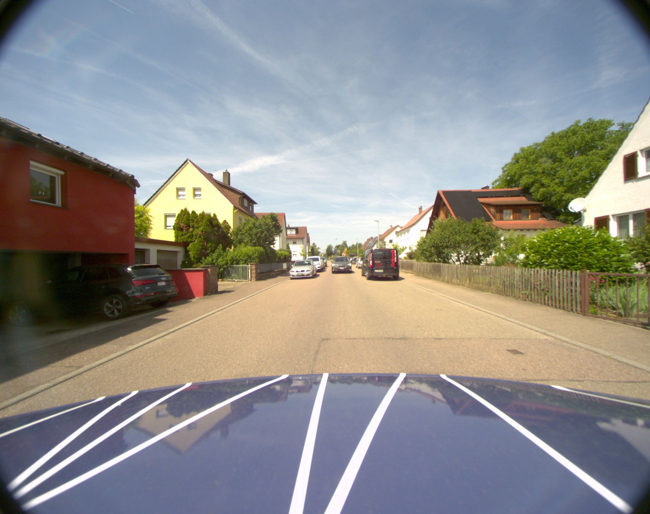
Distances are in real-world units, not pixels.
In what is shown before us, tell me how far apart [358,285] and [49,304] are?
38.2 ft

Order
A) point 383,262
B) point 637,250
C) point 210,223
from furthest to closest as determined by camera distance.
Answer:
point 210,223 → point 383,262 → point 637,250

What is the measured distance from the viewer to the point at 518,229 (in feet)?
71.4

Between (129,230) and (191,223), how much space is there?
6262 mm

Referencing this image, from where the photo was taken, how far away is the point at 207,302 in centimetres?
895

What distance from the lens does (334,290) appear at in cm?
1120

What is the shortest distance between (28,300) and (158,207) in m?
17.3

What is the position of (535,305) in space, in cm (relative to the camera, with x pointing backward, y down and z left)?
(-644, 129, -589)

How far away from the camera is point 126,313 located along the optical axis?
6544mm

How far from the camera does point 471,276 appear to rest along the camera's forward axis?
953 centimetres

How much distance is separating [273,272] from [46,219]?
533 inches

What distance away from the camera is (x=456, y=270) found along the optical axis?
1073cm

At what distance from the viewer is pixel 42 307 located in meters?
6.54

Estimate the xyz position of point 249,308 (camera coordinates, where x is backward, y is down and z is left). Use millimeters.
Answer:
(-7933, 1692, 2672)

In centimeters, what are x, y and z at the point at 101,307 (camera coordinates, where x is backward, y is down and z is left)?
(-653, 136, 644)

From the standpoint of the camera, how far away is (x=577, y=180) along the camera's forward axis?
21344mm

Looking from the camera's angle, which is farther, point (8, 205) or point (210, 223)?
point (210, 223)

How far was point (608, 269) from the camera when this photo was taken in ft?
19.3

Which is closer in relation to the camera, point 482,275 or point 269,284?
point 482,275

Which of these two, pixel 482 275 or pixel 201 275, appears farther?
pixel 201 275

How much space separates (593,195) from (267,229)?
772 inches

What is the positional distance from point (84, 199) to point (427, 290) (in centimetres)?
1352

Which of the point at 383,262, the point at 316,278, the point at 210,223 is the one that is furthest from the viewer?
the point at 316,278
